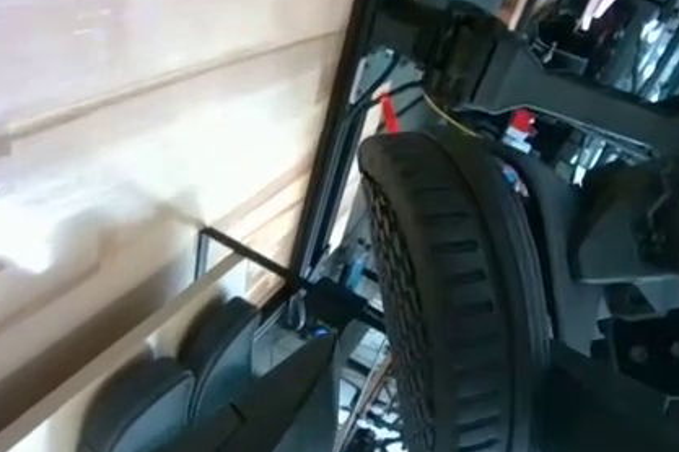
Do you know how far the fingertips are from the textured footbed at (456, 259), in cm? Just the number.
2
